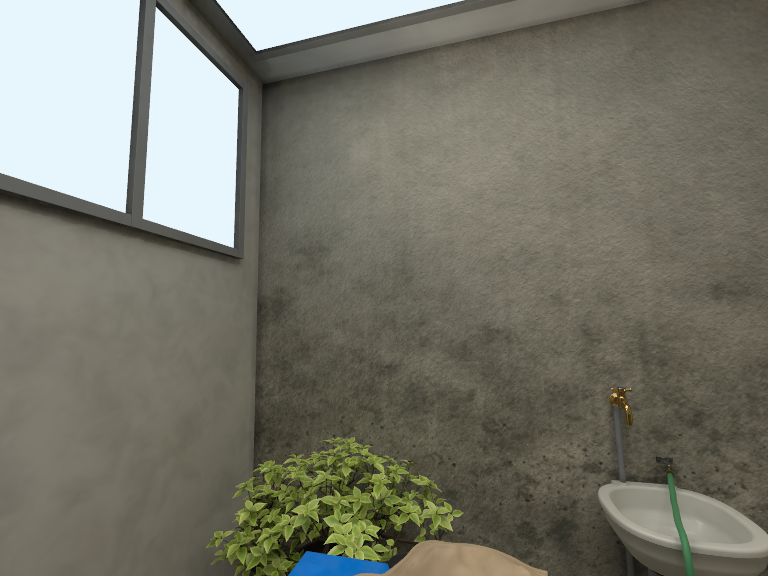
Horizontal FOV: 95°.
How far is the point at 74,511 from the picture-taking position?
0.997 meters

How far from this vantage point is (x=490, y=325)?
1.564 m

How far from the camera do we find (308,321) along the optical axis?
179.1cm

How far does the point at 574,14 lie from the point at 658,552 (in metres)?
2.102

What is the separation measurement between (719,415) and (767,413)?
0.148 metres

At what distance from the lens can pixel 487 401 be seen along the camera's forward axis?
5.033ft

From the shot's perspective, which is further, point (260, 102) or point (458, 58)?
point (260, 102)

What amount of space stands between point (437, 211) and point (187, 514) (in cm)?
165.6

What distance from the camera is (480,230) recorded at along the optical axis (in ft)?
5.311

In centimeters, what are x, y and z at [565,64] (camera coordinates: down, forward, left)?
(-102.3, 160.0, -83.1)

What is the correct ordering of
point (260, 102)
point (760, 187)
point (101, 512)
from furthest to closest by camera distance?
1. point (260, 102)
2. point (760, 187)
3. point (101, 512)

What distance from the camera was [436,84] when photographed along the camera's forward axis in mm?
1749

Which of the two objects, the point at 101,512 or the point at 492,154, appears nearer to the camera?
the point at 101,512

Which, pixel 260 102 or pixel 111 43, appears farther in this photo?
pixel 260 102

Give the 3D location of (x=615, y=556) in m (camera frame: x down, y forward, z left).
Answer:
(1.044, 1.358, -0.900)

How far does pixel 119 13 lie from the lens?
1.189 metres

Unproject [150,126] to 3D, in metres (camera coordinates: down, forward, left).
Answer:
(-0.594, 1.286, 0.859)

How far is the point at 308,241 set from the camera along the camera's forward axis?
6.032 feet

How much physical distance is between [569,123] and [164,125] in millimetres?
1697

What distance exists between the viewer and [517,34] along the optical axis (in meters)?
1.671

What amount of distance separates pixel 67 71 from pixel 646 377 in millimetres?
2241

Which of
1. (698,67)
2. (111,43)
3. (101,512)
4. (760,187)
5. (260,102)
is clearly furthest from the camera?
(260,102)

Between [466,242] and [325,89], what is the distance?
1.156 meters
